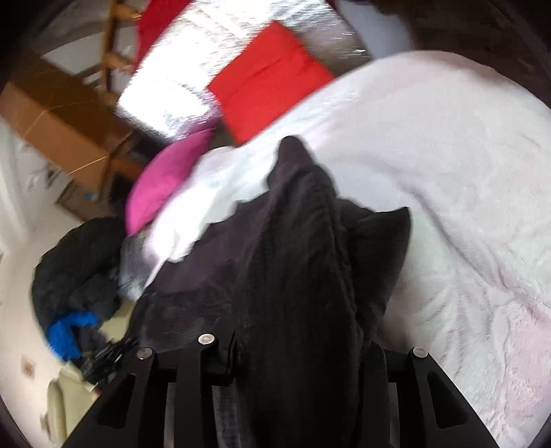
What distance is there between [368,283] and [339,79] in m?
0.550

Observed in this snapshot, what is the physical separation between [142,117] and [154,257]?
26.99 inches

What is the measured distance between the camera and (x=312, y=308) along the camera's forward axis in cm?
8.3

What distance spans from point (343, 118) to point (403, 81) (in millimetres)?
142

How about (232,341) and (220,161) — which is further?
(220,161)

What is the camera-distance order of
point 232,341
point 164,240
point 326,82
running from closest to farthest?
point 232,341 < point 326,82 < point 164,240

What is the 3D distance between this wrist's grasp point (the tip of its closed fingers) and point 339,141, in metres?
0.250

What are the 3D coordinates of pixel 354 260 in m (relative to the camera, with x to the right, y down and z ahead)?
(0.041, 0.010, 0.110)

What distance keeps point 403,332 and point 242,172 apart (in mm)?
450

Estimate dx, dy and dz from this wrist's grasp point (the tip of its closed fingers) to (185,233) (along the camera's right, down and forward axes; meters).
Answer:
(-0.276, -0.061, 0.459)

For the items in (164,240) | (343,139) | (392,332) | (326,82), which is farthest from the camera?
(164,240)

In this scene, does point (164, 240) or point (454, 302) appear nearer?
point (454, 302)

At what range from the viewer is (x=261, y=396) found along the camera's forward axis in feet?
0.219

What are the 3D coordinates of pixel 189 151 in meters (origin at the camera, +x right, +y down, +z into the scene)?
(-0.294, -0.301, 0.615)

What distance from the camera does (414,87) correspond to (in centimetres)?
21.4

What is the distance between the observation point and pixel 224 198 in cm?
46.7

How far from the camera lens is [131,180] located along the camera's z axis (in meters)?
0.820

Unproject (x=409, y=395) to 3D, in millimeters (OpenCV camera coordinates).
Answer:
(48, 56, 51)

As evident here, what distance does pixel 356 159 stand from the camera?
235 mm

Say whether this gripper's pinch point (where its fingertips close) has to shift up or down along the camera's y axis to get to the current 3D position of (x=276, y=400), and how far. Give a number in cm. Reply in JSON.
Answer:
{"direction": "down", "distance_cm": 2.3}

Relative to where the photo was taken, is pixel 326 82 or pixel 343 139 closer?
pixel 343 139

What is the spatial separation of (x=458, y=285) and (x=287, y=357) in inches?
4.62

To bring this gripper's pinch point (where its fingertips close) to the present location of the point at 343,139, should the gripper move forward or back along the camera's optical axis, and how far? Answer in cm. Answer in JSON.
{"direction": "forward", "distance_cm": 14.2}

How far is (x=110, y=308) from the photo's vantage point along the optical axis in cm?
59.9

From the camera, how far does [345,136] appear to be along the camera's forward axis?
10.69 inches

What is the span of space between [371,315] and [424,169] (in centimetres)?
16.2

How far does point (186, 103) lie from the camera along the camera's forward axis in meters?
0.725
